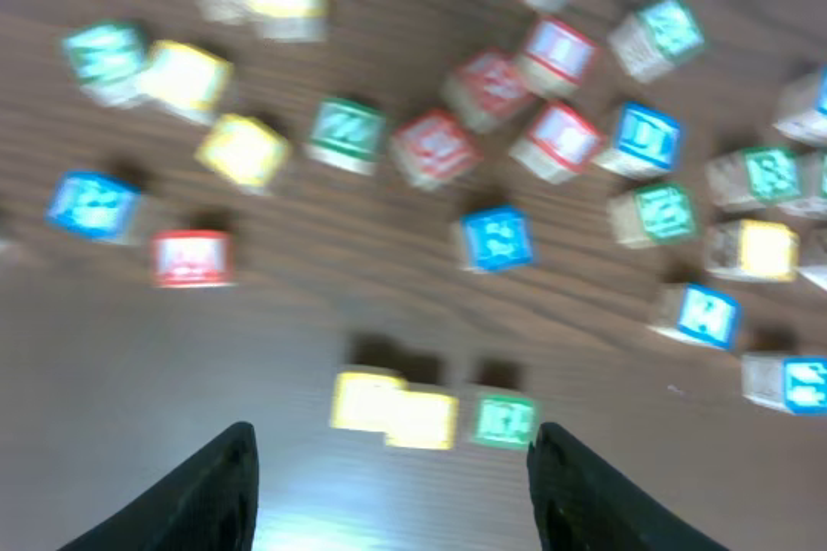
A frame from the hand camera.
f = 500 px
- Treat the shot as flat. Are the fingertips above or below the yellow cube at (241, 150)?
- below
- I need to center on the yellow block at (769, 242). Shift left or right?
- right
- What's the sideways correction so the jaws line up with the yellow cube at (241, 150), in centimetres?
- 7.9 cm to the left
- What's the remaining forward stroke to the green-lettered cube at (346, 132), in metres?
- 0.208 m
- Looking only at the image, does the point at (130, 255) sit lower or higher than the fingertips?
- higher
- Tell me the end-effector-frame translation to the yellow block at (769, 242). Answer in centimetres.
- 22.6 cm to the right, 3.9 cm down, 20.1 cm forward
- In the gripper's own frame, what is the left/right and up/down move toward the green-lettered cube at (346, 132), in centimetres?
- 2.3 cm to the left, 2.3 cm up
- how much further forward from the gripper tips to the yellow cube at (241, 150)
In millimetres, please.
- 197 mm
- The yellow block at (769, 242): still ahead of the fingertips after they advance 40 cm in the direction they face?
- no
